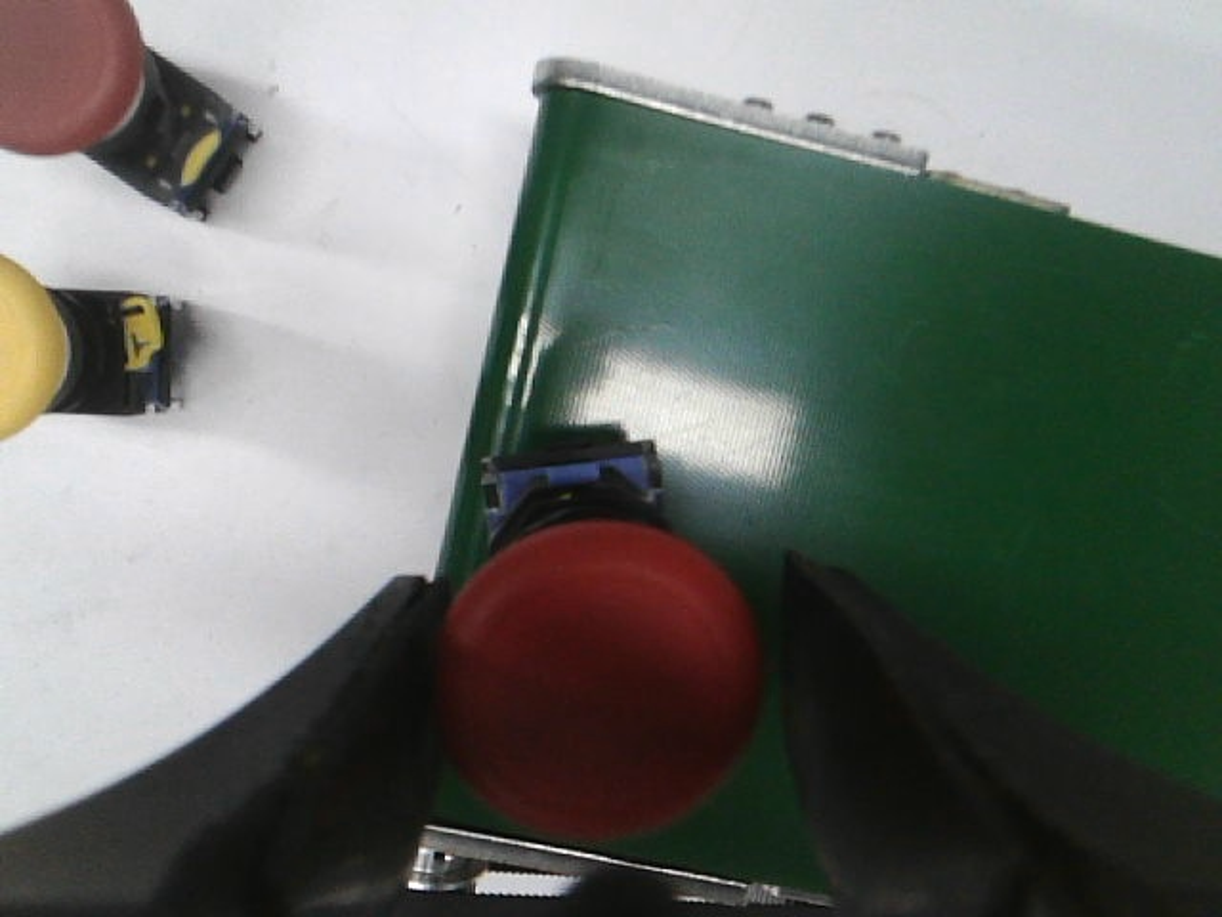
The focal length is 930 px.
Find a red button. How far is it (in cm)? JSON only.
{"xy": [600, 660], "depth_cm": 10.2}
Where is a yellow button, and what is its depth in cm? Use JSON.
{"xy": [31, 325], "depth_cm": 18.0}
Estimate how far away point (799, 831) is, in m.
0.20
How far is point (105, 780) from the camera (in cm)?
25.8
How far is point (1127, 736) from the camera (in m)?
0.20
